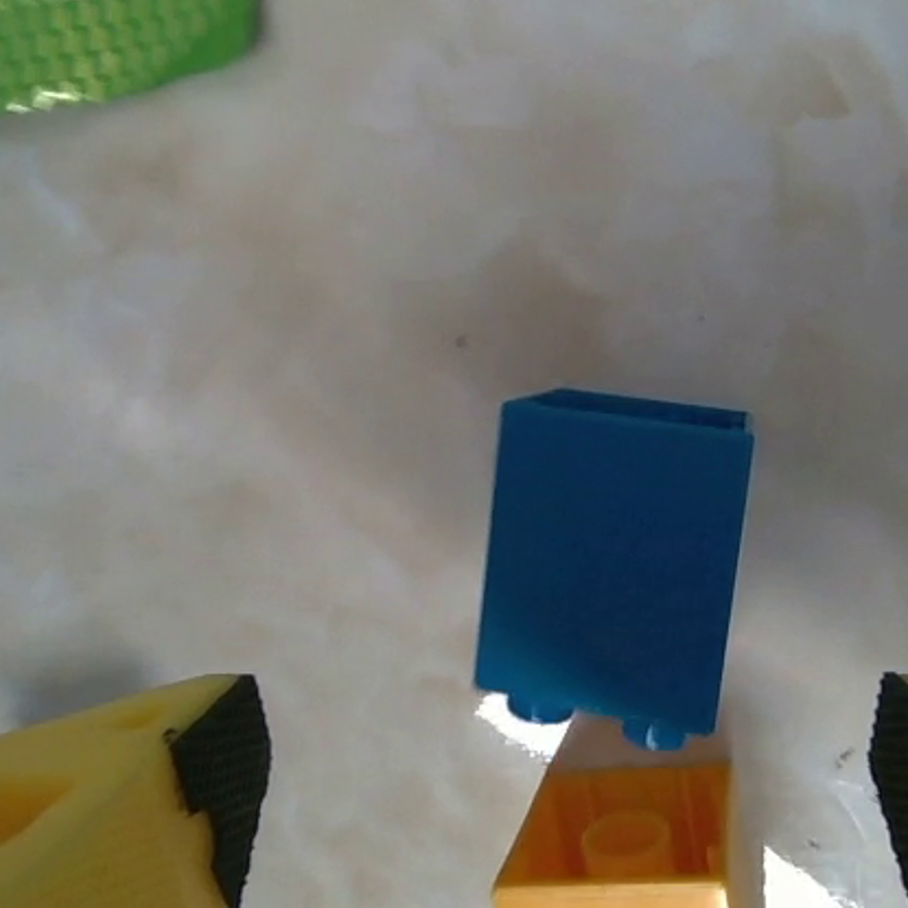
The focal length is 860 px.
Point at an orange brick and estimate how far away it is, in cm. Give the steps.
Location: (622, 843)
Edge pixels: (521, 831), (727, 831)
Size in pixels = 727 − 521 = 206 px
Physical size ≈ 3.0 cm
Distance from the camera = focal length × physical size / size in pixels = 860 × 3.0 / 206 = 12.5 cm
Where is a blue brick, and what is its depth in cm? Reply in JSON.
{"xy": [620, 563], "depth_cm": 10.7}
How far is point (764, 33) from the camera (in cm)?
13.0
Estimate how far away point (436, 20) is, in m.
0.14
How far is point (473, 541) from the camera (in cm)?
14.4
